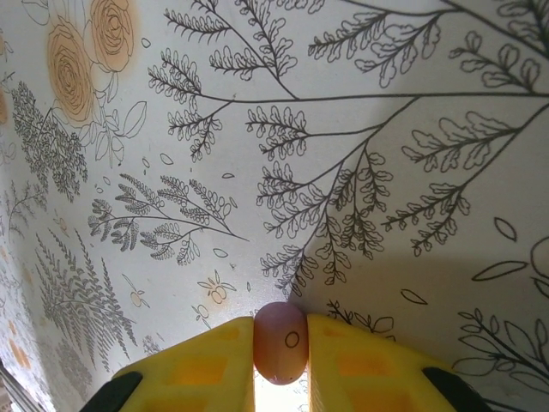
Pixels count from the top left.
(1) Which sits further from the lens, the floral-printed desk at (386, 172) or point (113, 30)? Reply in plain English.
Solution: Point (113, 30) is farther.
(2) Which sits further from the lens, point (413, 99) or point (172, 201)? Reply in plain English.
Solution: Point (172, 201) is farther.
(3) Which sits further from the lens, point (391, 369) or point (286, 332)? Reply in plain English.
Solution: Point (286, 332) is farther.
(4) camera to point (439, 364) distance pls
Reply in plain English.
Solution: Maybe 7.2 centimetres.
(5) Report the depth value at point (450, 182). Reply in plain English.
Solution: It's about 6.3 centimetres away.
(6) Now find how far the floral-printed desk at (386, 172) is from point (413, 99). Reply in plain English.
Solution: 1.5 centimetres or so.
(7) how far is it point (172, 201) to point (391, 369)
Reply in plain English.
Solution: approx 8.7 centimetres
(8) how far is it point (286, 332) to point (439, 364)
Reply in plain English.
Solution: Somewhere around 3.6 centimetres.
